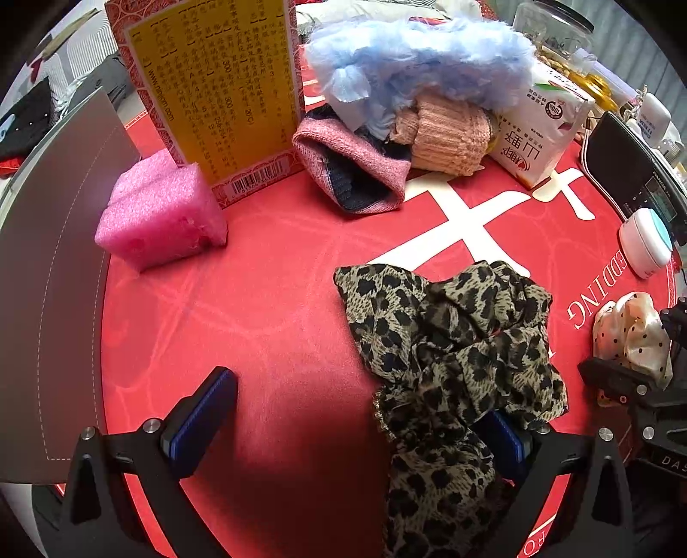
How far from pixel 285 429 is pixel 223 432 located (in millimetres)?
32

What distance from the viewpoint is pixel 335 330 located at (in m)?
0.129

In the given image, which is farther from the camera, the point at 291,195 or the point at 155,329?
the point at 291,195

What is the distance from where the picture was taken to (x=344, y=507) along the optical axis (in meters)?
0.094

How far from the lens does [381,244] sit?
0.485 ft

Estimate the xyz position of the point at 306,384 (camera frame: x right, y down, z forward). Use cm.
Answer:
(-1.9, 4.3, 11.8)

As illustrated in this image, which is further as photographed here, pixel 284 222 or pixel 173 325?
pixel 284 222

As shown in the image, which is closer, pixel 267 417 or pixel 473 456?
pixel 473 456

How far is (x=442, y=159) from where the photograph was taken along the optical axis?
0.462 ft

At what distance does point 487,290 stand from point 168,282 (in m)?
0.170

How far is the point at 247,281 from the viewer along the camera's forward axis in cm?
13.8

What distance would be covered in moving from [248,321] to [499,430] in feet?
0.408

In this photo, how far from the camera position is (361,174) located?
0.147 meters

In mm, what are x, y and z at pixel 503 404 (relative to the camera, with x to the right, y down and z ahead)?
(55, 39, 76)

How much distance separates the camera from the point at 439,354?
0.088m

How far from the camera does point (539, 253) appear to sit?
15.0 cm

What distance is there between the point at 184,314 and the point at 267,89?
0.132m

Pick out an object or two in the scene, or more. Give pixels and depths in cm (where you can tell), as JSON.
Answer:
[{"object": "cream scrunchie", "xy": [627, 330]}, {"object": "red-and-yellow box", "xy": [214, 86], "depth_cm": 9.1}, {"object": "pink foam block", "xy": [163, 210], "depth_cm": 10.8}, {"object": "red mat", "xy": [266, 300], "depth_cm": 13.4}, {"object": "leopard-print scrunchie", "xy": [451, 338], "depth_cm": 8.6}]
